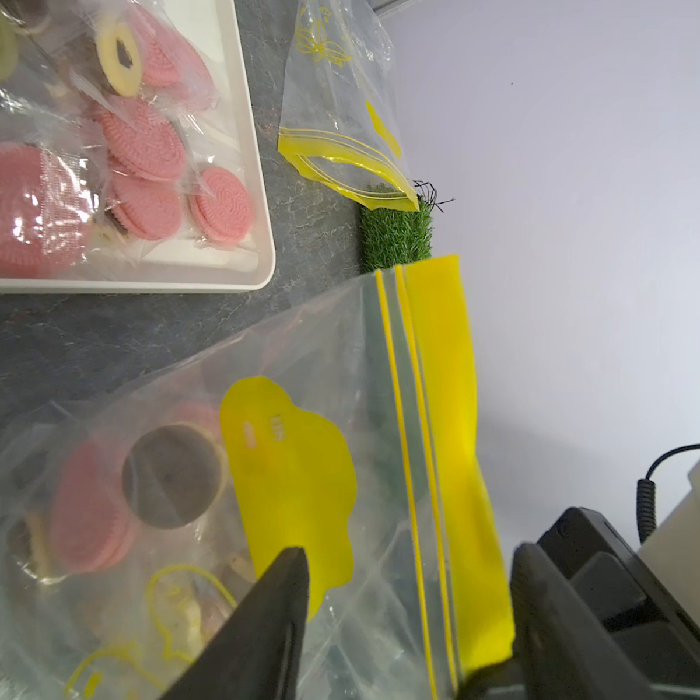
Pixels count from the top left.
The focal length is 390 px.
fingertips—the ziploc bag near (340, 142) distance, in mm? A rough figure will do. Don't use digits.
Three hundred fifty-one millimetres.
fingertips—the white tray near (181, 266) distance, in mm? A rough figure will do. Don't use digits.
Two hundred fifteen millimetres.
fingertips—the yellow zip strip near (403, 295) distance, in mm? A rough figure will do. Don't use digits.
Sixty-two millimetres.
